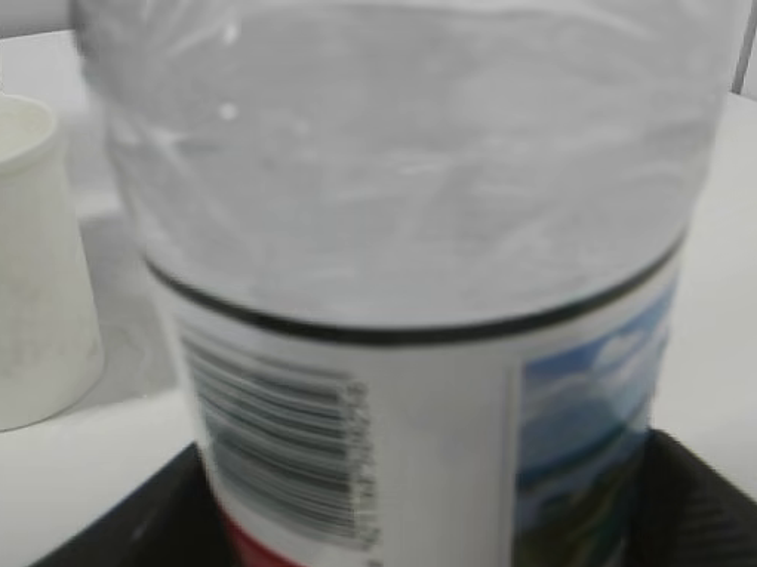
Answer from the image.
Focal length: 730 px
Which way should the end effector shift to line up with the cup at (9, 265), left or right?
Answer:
left
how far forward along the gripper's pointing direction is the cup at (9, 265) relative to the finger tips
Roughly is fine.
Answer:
roughly 0.10 m
